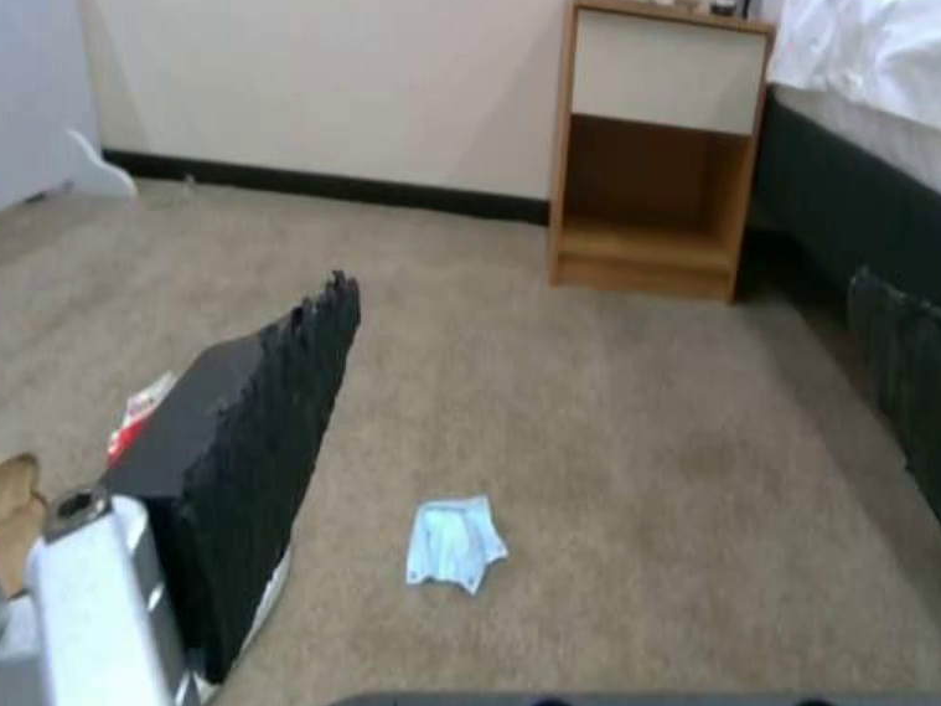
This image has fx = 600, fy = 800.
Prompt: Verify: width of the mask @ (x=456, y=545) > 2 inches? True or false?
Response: True

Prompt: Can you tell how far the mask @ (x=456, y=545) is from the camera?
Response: 0.681 meters

